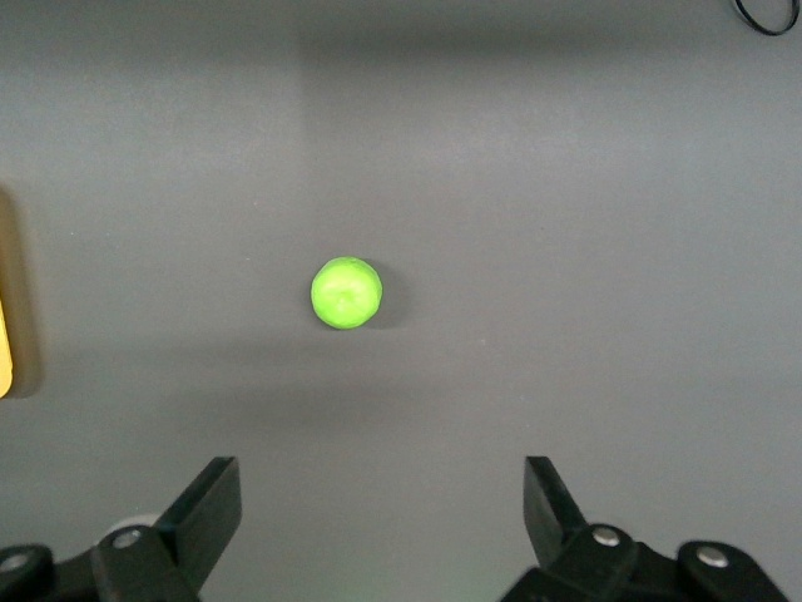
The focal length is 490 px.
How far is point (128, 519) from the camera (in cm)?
63.8
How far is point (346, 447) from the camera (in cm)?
61.0
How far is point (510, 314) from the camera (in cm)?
57.0
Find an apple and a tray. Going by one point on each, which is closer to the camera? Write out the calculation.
Apple: at (345, 292), depth ~ 50.0 cm
Tray: at (4, 340), depth ~ 56.5 cm
Comparison: 50.0 < 56.5
Closer: apple
